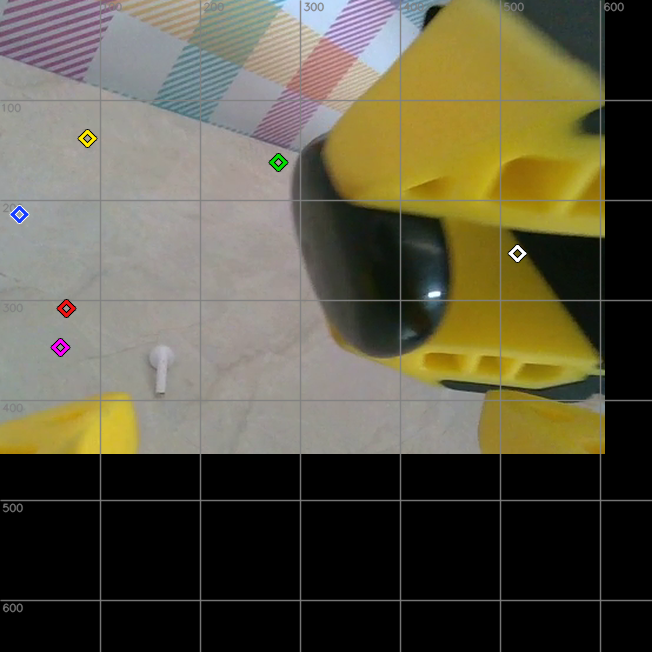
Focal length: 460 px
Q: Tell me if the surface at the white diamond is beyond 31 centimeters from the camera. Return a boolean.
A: False
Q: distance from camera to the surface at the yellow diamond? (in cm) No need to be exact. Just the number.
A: 43
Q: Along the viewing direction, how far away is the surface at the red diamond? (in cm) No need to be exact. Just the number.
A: 29
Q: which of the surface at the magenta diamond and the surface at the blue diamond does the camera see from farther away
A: surface at the blue diamond
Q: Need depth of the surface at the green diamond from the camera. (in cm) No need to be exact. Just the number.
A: 68
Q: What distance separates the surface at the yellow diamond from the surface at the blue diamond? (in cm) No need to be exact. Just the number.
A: 13
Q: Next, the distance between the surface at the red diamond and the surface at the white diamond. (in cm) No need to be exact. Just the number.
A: 27
